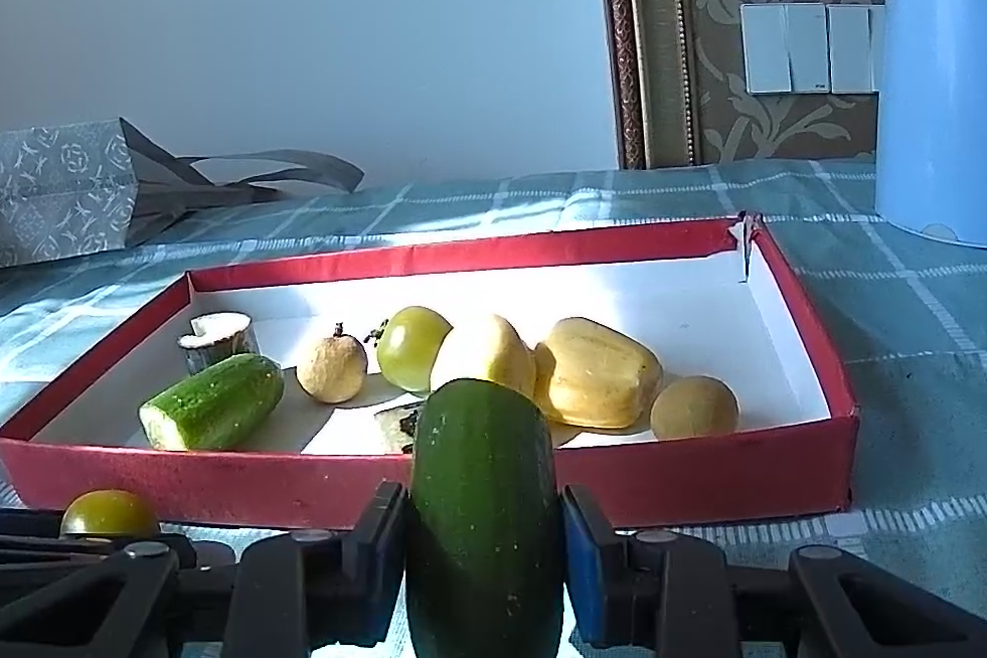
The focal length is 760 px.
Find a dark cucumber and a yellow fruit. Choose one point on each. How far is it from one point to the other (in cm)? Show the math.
Dark cucumber: pixel (486, 560), depth ≈ 11.1 cm
Yellow fruit: pixel (692, 405), depth ≈ 24.4 cm
Offset across the image ≈ 7.0 cm
Depth offset = 24.4 − 11.1 = 13.3 cm
Distance = √(offset across the image² + depth offset²) = √(7.0² + 13.3²) = 15.0 cm
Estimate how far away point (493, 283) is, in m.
0.39
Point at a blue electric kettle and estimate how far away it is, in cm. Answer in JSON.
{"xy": [983, 147], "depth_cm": 38.6}
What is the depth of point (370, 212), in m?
0.62
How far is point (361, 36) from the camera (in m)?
0.77
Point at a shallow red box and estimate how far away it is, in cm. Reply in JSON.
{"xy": [715, 297], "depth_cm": 36.0}
